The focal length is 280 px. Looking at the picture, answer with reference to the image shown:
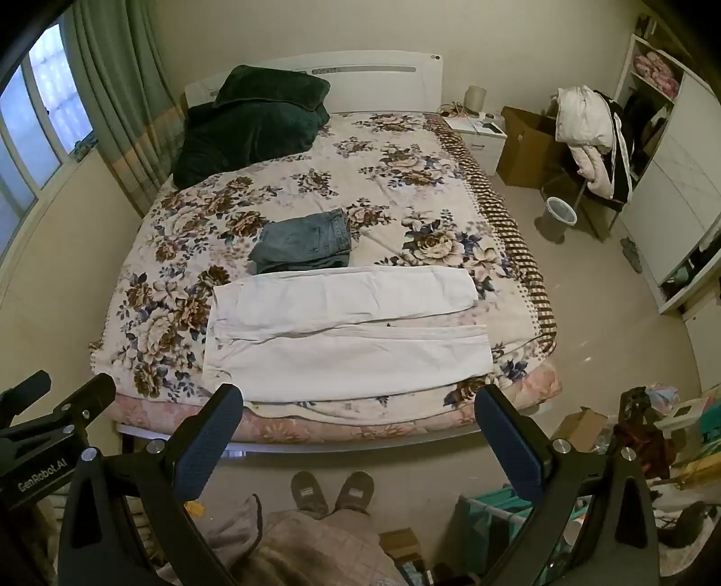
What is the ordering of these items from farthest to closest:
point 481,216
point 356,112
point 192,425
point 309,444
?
point 356,112
point 481,216
point 309,444
point 192,425

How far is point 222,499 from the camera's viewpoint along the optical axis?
1.741 feet

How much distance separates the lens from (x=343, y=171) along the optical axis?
710 mm

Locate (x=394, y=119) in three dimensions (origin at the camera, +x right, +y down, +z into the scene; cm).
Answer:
(13.7, -72.0, 91.7)

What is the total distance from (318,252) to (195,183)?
1.862 feet

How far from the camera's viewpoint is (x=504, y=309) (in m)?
0.471

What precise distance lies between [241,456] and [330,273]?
54.4 centimetres

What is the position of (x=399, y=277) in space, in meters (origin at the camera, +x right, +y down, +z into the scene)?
(0.074, -0.042, 0.505)

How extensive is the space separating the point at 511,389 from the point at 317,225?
49.0cm

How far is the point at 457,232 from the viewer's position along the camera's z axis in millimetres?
574

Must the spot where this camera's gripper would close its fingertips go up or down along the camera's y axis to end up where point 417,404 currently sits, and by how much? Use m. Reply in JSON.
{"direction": "down", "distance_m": 0.132}

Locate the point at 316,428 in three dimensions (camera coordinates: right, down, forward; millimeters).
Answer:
(-71, 211, 413)

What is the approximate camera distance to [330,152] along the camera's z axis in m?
0.767

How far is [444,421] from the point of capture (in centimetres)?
40.8

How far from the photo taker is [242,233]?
1.954 ft

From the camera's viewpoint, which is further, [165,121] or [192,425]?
[165,121]

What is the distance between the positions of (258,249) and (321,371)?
265 millimetres

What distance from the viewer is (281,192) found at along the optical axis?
0.666 metres

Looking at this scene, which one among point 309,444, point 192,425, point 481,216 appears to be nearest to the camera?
point 192,425

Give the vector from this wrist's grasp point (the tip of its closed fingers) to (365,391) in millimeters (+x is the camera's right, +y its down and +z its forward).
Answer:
(8, 108, 294)

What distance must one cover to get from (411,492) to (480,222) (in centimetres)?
69.3

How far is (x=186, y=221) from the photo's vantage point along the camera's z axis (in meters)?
0.627

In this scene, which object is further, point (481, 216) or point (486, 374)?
point (481, 216)

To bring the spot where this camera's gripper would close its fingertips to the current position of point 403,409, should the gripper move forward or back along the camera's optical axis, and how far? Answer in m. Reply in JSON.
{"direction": "forward", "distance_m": 0.287}

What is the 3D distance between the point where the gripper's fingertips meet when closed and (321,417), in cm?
33.2

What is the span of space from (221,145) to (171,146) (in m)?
0.343

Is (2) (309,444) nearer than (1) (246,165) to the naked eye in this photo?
Yes
